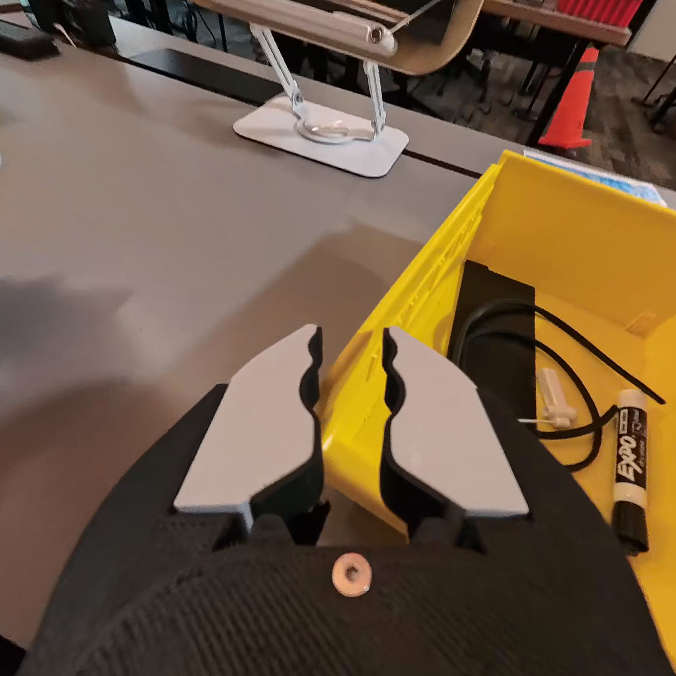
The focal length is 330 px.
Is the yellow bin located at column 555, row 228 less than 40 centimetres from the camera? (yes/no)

yes

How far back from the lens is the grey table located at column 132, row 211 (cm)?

34.0

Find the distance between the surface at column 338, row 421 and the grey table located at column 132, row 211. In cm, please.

32.4

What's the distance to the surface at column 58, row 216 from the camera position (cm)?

32.4

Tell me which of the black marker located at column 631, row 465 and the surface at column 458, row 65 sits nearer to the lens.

black marker located at column 631, row 465

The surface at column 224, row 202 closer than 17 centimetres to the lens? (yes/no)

no

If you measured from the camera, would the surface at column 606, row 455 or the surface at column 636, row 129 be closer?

surface at column 606, row 455

